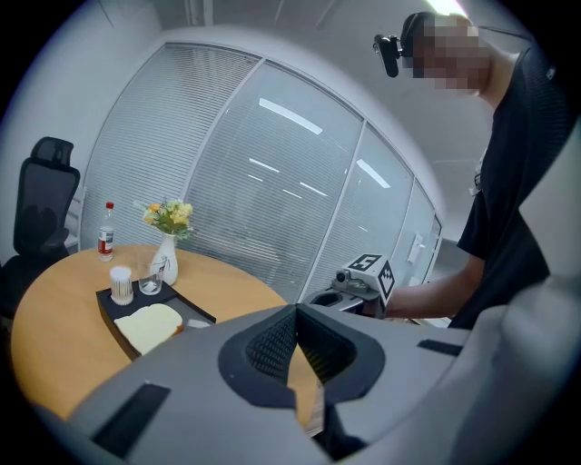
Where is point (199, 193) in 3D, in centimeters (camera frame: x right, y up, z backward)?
(-61.0, 26.3, -78.5)

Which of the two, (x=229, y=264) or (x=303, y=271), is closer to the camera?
(x=229, y=264)

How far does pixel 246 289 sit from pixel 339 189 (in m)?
1.01

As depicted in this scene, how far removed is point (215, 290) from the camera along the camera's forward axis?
0.52 meters

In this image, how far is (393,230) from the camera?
144.1 cm

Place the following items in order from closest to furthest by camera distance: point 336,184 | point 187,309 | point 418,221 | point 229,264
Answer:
point 187,309 < point 229,264 < point 336,184 < point 418,221

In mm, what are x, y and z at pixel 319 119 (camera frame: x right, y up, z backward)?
(223, 942, -925)

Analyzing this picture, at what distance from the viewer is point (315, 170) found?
999 mm

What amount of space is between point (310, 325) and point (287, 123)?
1179mm

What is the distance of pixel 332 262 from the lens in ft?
3.99

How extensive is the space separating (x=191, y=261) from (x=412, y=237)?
2549 millimetres

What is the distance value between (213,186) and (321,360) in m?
0.99

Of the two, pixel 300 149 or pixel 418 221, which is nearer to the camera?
pixel 300 149

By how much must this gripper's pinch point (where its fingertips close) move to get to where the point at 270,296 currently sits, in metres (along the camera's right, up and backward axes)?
(-0.121, -0.271, -0.556)

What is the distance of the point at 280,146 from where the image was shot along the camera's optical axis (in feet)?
2.91

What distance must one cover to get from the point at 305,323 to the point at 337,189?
1.15 m

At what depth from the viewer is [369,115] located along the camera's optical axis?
3.537ft

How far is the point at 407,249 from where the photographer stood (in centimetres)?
164.9

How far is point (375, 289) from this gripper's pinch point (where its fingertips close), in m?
0.16

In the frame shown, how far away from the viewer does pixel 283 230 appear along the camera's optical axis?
1.01 metres

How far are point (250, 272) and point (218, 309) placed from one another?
57.1 cm

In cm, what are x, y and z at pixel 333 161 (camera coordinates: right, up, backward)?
(34.5, 60.2, -103.3)

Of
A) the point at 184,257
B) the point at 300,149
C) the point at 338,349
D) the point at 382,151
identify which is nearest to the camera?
the point at 338,349

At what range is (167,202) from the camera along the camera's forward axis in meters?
0.37

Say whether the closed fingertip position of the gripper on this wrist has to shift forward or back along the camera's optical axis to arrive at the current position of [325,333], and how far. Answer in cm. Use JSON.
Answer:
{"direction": "back", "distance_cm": 4.1}

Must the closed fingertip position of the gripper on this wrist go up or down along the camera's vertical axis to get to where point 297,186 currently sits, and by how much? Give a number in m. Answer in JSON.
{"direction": "up", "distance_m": 0.402}

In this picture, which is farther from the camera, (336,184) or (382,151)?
(382,151)
